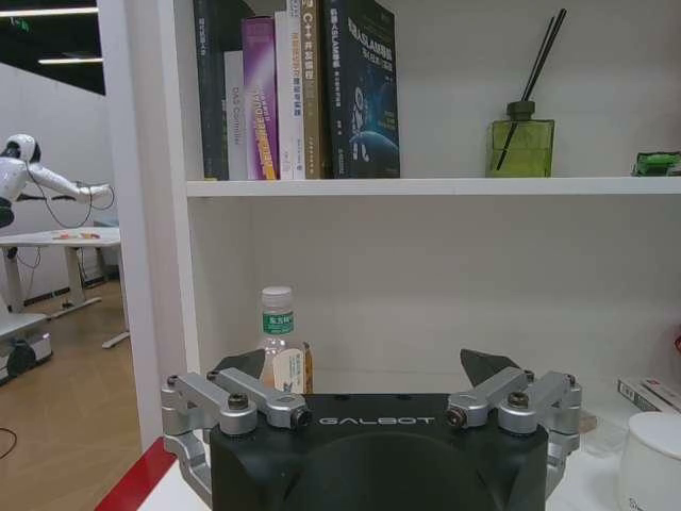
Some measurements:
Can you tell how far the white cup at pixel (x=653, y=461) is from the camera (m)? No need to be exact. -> approx. 0.39 m
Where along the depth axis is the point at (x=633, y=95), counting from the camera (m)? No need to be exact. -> approx. 0.64 m
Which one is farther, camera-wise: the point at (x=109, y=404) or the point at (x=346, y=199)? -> the point at (x=109, y=404)
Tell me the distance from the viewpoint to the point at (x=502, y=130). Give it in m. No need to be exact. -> approx. 0.64 m
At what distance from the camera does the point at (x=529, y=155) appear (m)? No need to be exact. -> approx. 0.64 m
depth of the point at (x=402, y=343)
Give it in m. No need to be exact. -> approx. 0.76 m
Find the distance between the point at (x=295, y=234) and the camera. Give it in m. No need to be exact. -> approx. 0.75 m
